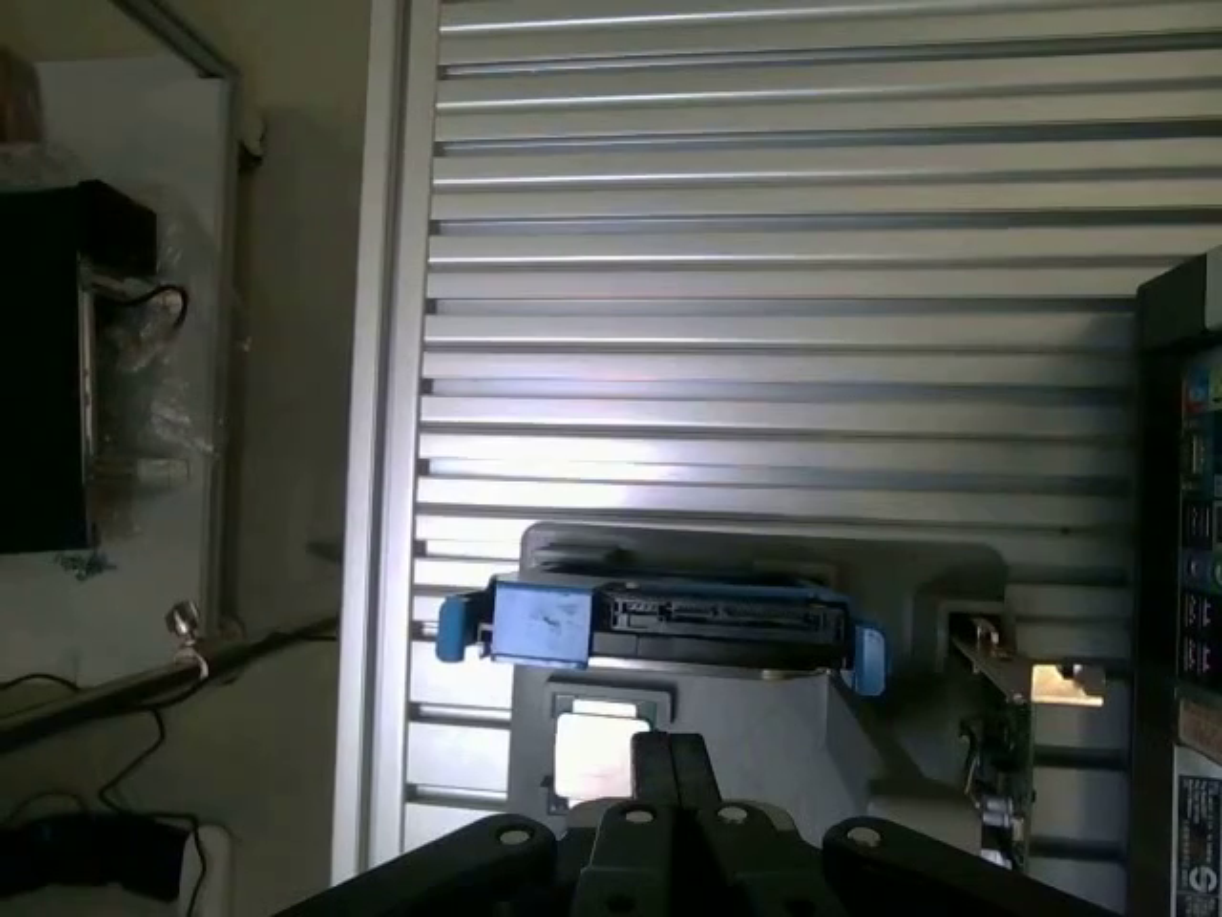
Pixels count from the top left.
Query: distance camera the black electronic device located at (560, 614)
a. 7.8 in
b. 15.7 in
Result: a.
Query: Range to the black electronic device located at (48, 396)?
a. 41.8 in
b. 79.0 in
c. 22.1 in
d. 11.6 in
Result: a.
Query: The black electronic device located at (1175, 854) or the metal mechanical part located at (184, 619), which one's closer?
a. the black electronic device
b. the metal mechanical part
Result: a.
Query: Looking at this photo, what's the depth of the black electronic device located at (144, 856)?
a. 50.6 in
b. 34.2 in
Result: a.
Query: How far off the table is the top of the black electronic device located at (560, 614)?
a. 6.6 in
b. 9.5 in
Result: a.
